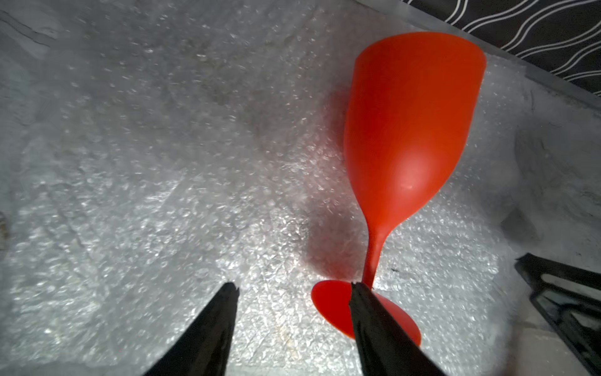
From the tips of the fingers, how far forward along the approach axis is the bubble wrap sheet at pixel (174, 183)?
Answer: 8.0 centimeters forward.
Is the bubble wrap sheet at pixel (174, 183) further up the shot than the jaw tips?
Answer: Yes.
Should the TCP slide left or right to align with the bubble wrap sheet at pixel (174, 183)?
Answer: That's left.
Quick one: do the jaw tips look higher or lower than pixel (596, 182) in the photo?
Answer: The jaw tips are lower in the photo.
